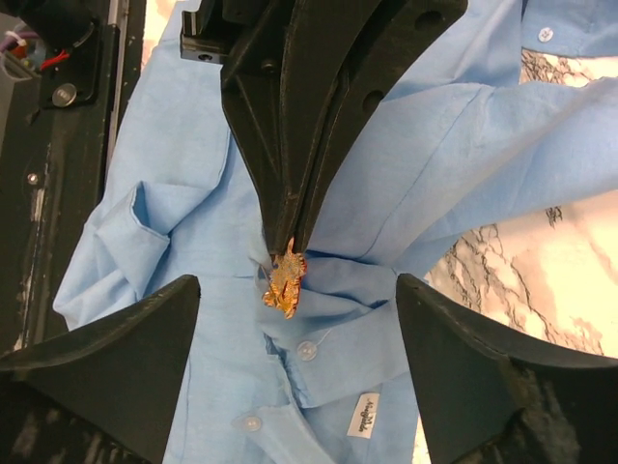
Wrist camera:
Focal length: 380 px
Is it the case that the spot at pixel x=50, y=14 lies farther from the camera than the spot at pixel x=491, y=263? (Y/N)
Y

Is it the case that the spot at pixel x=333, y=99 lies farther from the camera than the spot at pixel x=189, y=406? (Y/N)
N

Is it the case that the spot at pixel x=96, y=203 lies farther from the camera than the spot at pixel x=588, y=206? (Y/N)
Y

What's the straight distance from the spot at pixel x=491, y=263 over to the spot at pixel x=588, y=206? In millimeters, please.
91 millimeters

